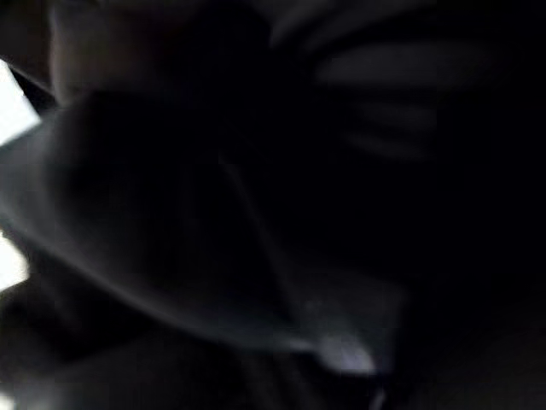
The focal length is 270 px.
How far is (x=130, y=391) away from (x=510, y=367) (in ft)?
0.27

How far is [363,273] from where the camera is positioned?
6.1 centimetres

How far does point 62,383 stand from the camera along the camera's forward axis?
0.06m

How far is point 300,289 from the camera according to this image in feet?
0.20

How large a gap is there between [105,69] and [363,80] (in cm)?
6.0

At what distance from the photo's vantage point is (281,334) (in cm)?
6.3

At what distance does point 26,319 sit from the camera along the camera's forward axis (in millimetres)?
82

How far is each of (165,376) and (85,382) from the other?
0.02 m

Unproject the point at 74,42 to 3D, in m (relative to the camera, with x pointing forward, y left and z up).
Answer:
(0.063, 0.048, 0.042)

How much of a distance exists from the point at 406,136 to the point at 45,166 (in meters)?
0.09

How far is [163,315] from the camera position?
63 mm

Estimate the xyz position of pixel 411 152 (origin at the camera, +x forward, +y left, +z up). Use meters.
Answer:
(0.064, -0.032, 0.016)

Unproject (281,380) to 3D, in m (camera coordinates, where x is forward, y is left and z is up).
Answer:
(0.069, -0.001, -0.042)

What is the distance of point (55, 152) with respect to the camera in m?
0.06

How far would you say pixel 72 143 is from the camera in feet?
0.20

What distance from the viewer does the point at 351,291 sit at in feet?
0.20

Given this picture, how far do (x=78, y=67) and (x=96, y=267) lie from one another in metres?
0.05
